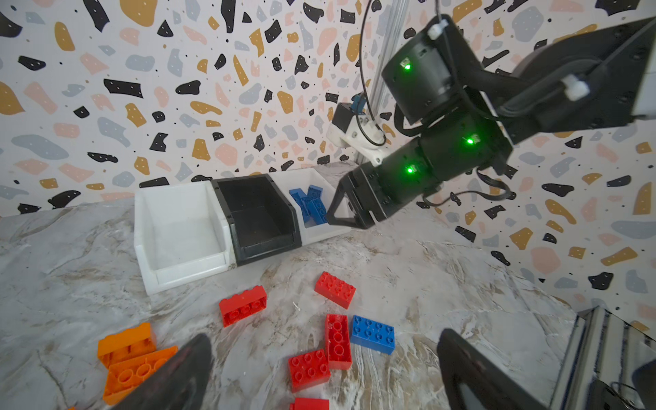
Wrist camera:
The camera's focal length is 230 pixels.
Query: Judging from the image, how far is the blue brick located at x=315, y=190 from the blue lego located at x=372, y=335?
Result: roughly 12.0 inches
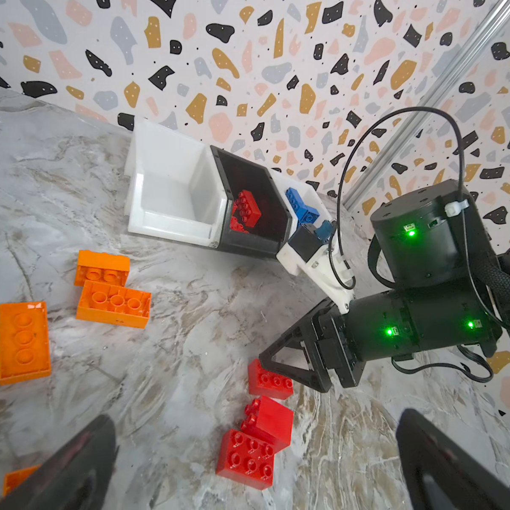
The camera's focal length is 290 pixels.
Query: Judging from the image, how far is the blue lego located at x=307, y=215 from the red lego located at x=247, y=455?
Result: roughly 16.1 inches
